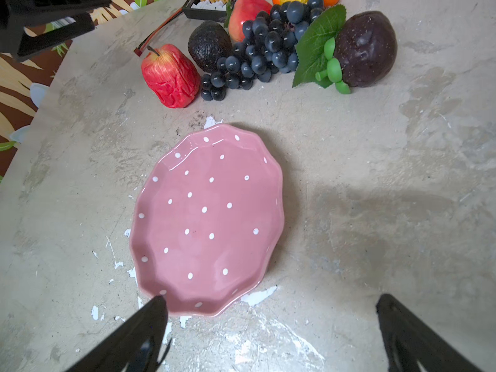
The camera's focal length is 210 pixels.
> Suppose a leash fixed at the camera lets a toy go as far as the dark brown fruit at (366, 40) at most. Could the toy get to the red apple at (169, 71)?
no
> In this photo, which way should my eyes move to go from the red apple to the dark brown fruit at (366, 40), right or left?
right
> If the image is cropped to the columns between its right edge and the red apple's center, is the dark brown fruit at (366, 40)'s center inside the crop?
yes
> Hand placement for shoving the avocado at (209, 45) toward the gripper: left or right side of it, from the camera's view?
left
